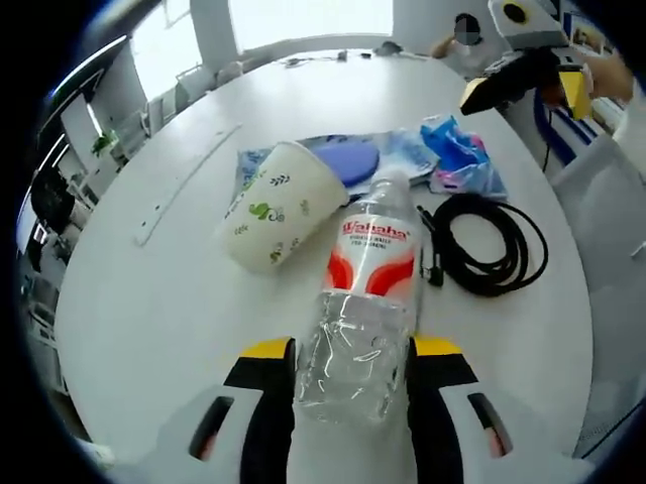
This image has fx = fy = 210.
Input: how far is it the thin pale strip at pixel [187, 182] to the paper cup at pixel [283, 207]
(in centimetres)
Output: My estimate is 25.7 cm.
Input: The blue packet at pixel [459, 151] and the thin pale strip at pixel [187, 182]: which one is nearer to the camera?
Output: Pretty sure it's the blue packet.
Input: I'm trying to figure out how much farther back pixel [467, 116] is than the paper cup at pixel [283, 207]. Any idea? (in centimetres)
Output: Close to 20.2 cm.
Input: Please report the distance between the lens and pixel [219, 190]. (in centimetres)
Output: It's about 22.9 cm away.
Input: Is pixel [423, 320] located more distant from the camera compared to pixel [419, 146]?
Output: Nope
